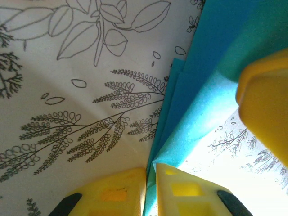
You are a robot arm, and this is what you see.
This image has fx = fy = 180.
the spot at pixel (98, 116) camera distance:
7 centimeters.
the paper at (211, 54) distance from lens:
7 centimeters.
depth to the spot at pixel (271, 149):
5 centimeters.
